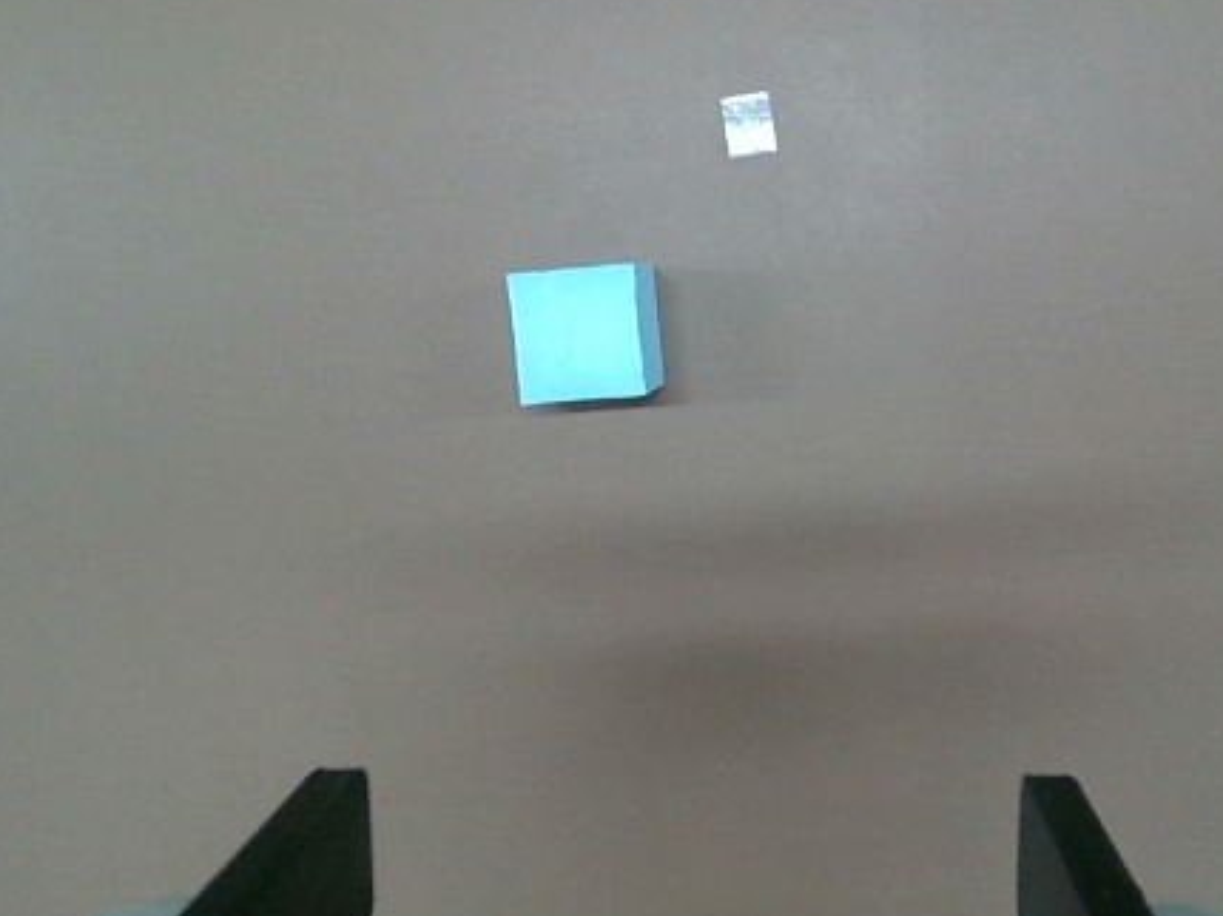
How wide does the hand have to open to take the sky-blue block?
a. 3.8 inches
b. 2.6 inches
b
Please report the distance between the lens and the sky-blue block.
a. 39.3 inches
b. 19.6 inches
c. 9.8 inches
b
